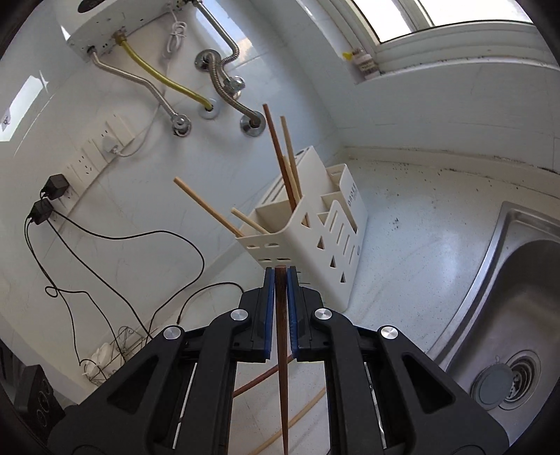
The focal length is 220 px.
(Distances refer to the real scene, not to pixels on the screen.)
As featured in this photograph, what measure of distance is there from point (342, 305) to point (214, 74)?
0.48 m

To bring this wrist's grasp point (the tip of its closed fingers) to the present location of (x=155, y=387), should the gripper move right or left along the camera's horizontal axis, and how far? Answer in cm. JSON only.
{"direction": "left", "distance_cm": 3.6}

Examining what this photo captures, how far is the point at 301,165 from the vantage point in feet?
1.04

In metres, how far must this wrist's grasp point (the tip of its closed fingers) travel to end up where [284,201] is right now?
0.13

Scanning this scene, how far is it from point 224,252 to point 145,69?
0.50 m

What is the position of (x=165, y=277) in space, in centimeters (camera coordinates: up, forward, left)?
(-14.9, 50.6, 30.4)

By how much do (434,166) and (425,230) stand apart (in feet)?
0.63

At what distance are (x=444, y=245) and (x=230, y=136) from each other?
49.6 cm

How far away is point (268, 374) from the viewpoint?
0.843 ft

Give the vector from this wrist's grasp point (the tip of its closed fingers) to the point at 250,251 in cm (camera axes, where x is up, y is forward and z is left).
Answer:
(0.2, 11.8, 3.3)

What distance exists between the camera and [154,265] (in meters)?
0.49

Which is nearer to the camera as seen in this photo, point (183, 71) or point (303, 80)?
point (183, 71)

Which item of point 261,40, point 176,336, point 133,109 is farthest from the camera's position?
point 261,40

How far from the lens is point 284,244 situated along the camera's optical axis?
21.0 cm

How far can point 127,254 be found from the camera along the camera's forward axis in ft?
1.47

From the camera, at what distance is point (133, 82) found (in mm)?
337

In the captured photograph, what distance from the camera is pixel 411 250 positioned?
0.28m

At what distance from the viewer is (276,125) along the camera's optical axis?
0.52 m

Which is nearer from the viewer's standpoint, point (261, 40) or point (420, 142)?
point (420, 142)

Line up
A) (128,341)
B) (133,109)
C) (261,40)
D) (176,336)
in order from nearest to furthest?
1. (176,336)
2. (133,109)
3. (261,40)
4. (128,341)

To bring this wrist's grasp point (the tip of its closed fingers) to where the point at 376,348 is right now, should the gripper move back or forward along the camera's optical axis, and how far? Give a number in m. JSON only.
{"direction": "back", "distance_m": 0.065}

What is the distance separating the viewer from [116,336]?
46.9 centimetres

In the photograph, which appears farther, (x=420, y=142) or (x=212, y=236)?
(x=212, y=236)

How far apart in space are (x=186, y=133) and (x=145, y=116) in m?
0.12

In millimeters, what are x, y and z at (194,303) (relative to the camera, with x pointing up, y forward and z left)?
(-214, 506, 221)

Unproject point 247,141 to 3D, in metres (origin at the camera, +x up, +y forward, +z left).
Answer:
(0.199, 0.505, 0.078)

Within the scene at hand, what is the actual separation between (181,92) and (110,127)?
0.19 metres
